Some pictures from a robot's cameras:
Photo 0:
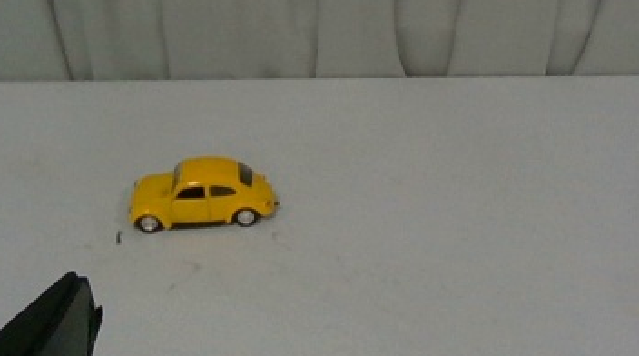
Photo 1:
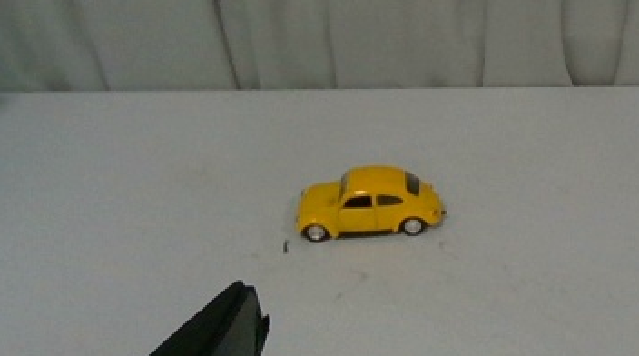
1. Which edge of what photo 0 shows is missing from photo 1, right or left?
Right.
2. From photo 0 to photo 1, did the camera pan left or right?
Left.
